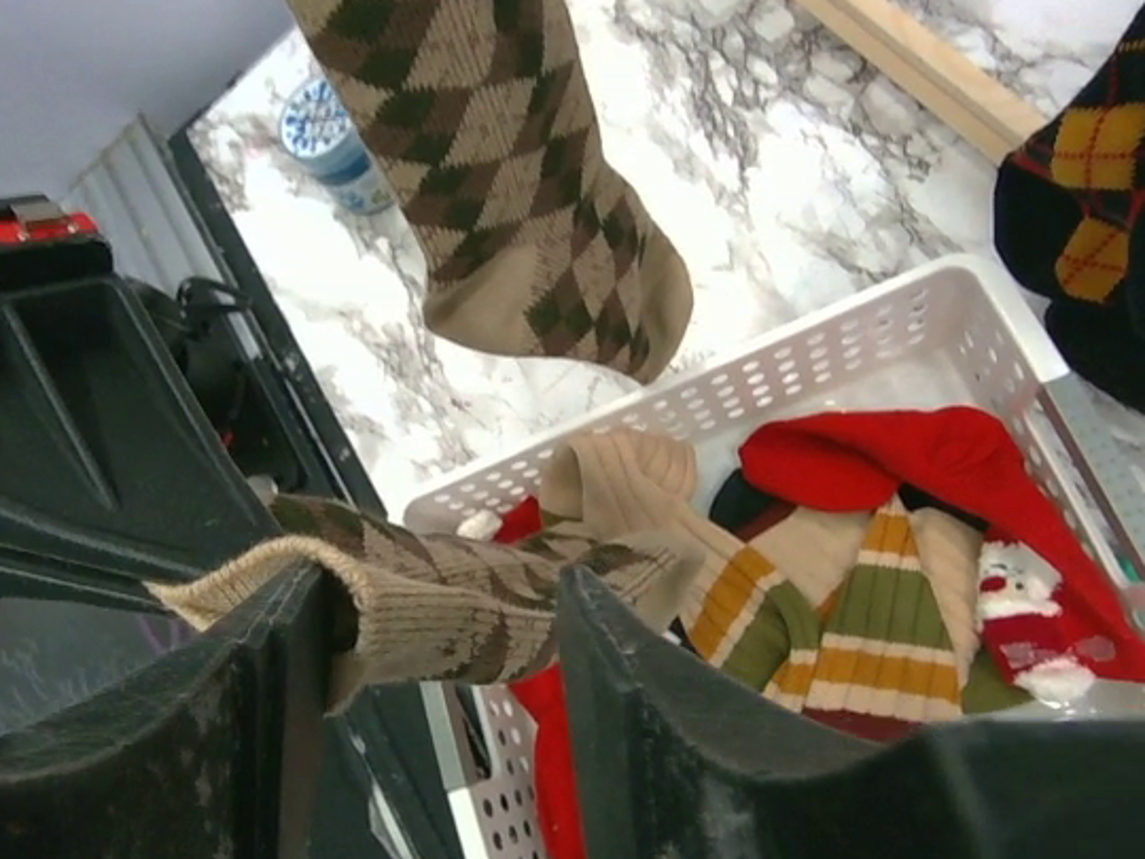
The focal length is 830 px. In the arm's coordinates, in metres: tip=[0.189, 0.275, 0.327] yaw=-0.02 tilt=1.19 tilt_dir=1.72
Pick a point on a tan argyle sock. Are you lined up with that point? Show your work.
Tan argyle sock: at (450, 54)
Where the gripper would land, going straight down: (440, 581)
Offset right in the image ≈ -0.006 m
Offset up in the image ≈ 0.132 m
Image right, in the arm's axes = (cos(yaw), sin(yaw)) = (cos(-0.02), sin(-0.02)) = (1.000, -0.020)
Image up, in the arm's axes = (-sin(yaw), cos(yaw)) = (0.020, 1.000)
Move = offset right · image right + offset up · image up = -0.006 · (1.000, -0.020) + 0.132 · (0.020, 1.000) = (-0.003, 0.132) m
Goal = tip + move = (0.189, 0.275) + (-0.003, 0.132) = (0.186, 0.407) m
Length of the move = √((-0.003)² + 0.132²) = 0.132 m
Lined up (within 0.02 m)? 0.132 ≥ 0.02, so no
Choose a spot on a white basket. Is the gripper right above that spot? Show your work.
White basket: at (944, 334)
Where the gripper would land, going straight down: (440, 581)
Offset right in the image ≈ 0.125 m
Offset up in the image ≈ 0.147 m
Image right, in the arm's axes = (cos(yaw), sin(yaw)) = (cos(-0.02), sin(-0.02)) = (1.000, -0.020)
Image up, in the arm's axes = (-sin(yaw), cos(yaw)) = (0.020, 1.000)
Move = offset right · image right + offset up · image up = 0.125 · (1.000, -0.020) + 0.147 · (0.020, 1.000) = (0.128, 0.144) m
Goal = tip + move = (0.189, 0.275) + (0.128, 0.144) = (0.317, 0.419) m
Length of the move = √(0.128² + 0.144²) = 0.193 m
Lined up (within 0.02 m)? 0.193 ≥ 0.02, so no
